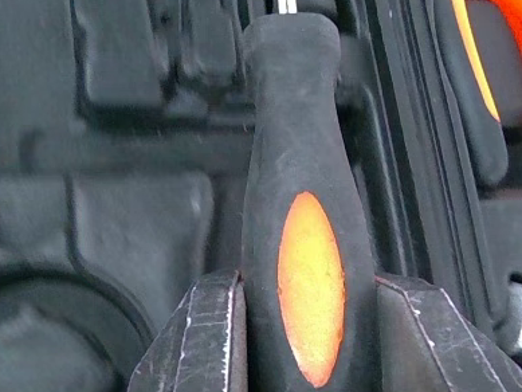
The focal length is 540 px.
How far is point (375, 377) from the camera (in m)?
0.083
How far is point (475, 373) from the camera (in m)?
0.063
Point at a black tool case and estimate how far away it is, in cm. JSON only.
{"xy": [50, 113], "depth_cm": 14.3}
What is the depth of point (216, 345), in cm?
6.9
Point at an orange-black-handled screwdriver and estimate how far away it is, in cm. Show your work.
Location: (306, 242)
Opposite edges: (245, 212), (362, 205)
Size in the image = sqrt((362 - 245)^2 + (212 - 205)^2) = 117 px
True size: about 2.0 cm
Distance = focal length * true size / size in the image = 540 * 2.0 / 117 = 9.2 cm
